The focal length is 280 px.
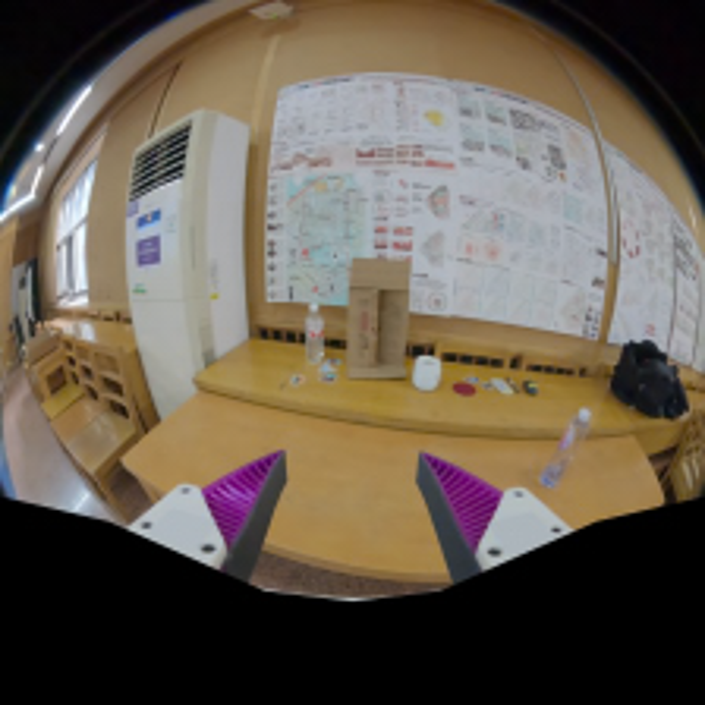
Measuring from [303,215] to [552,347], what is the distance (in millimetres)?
1293

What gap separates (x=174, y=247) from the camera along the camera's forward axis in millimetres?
793

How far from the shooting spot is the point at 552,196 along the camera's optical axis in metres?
0.798

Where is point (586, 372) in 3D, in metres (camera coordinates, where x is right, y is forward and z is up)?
(1.217, 1.028, -0.112)

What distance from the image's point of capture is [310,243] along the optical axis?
1.127 m

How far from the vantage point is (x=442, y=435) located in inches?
29.67

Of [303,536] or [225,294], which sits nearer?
[303,536]

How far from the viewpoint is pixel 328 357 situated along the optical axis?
1142 mm

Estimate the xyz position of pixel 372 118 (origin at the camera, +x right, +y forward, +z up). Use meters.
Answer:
(0.086, 0.852, 1.002)

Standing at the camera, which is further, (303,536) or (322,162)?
(322,162)

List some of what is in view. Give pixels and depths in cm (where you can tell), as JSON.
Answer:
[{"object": "black bag", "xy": [649, 382]}, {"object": "white standing air conditioner", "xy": [187, 240], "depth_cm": 78.9}, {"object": "tall cardboard box", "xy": [379, 319], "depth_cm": 102.8}, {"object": "white cup", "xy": [426, 372], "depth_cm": 87.3}]

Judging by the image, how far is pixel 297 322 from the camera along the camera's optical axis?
1.290 m

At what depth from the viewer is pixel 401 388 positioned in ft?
3.000

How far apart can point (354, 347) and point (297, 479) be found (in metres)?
0.558

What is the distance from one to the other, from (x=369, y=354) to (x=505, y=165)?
1.002 metres

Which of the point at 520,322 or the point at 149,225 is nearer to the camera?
the point at 149,225

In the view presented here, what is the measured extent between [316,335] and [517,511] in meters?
0.971

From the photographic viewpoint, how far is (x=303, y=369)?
1024 mm
